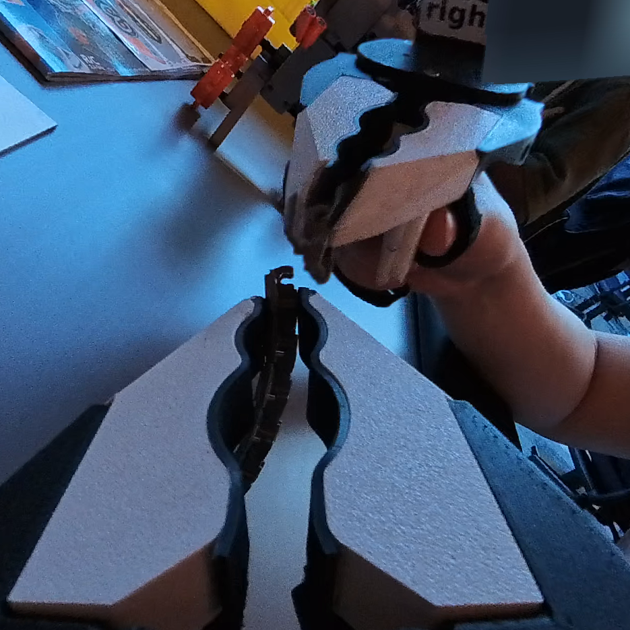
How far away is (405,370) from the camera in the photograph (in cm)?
10.4

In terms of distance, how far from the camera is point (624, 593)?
0.213 ft

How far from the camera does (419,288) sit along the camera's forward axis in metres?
0.300

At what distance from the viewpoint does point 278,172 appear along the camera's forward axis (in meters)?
0.433

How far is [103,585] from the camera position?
0.207ft

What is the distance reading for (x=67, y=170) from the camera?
24.5cm

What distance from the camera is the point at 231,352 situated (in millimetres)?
108

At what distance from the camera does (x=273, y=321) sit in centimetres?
13.7

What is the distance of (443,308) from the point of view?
0.371 m
